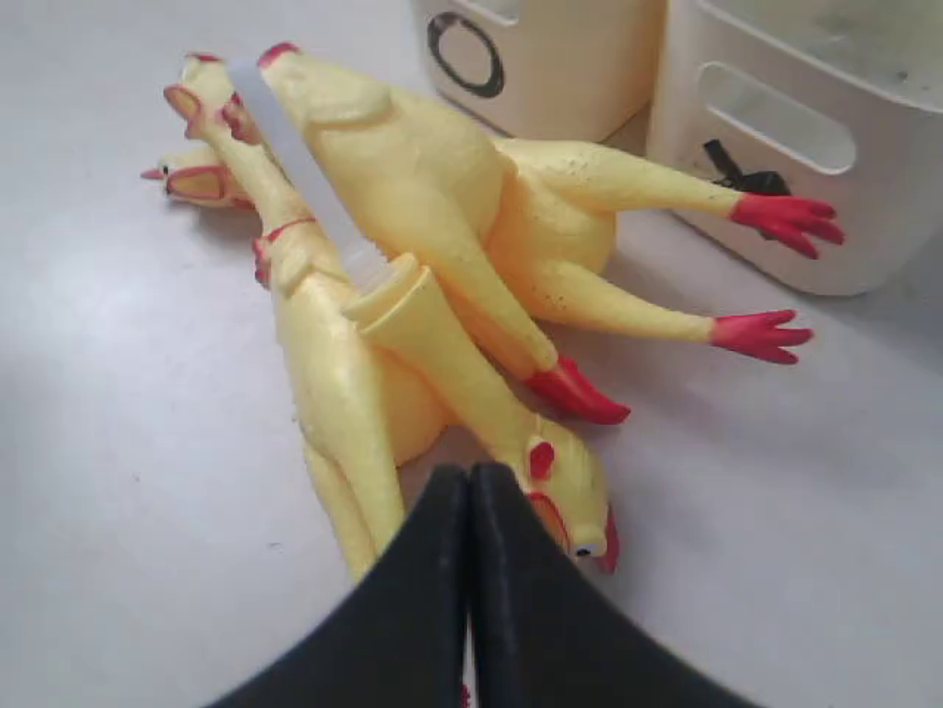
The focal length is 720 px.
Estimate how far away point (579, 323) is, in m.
0.35
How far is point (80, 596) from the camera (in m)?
0.33
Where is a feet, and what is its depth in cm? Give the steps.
Pixel: (755, 335)
Endpoints: (712, 337), (811, 337)
Span in the image = 811 - 712 = 99 px
Actual span: about 4.3 cm
Depth = focal length * actual span / span in the image = 720 * 4.3 / 99 = 31.3 cm
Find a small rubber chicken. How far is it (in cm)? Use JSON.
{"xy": [509, 220], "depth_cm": 35.4}
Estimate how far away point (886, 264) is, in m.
0.37
